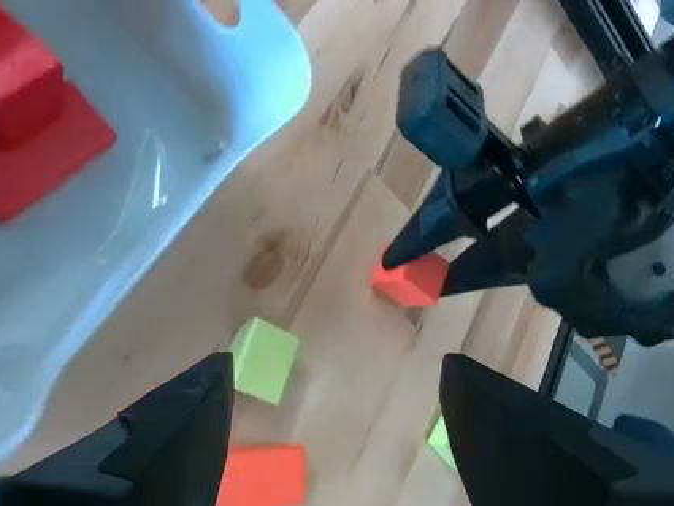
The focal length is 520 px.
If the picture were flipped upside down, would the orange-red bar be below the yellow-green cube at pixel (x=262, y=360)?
no
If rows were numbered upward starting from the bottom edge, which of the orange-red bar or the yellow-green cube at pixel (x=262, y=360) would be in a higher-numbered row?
the yellow-green cube
